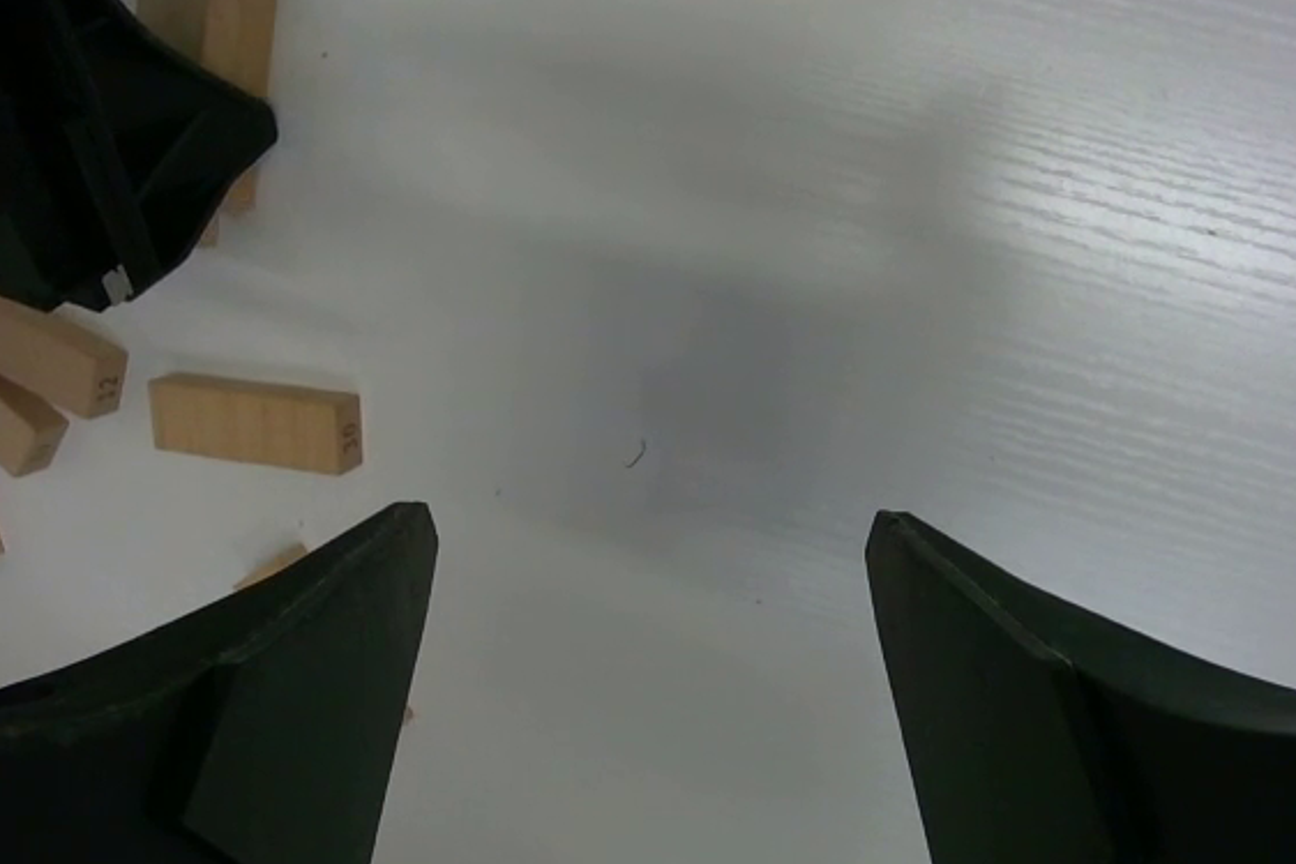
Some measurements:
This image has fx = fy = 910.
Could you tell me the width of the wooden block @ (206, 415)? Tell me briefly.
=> Edge to edge, the wooden block @ (206, 415) spans 26 mm.
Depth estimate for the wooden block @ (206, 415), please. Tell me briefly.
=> The distance between the lens and the wooden block @ (206, 415) is 302 mm.
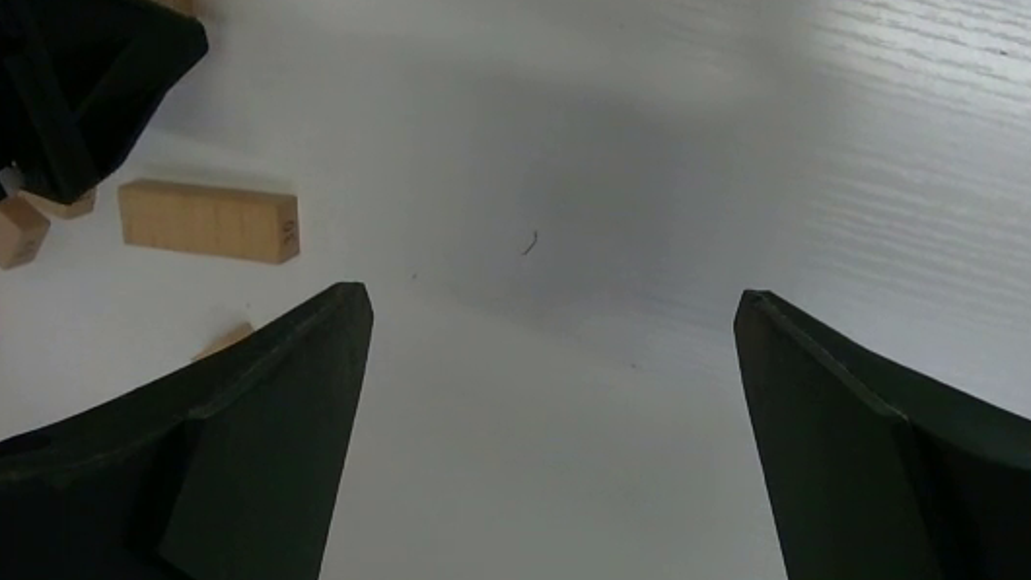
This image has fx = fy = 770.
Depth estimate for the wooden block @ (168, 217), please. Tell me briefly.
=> The distance between the lens and the wooden block @ (168, 217) is 303 mm.
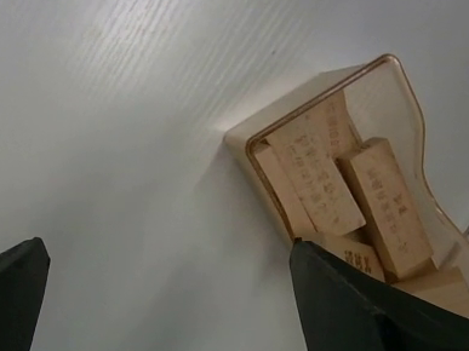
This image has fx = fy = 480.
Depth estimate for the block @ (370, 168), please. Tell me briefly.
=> The distance between the lens and the block @ (370, 168) is 250 mm.
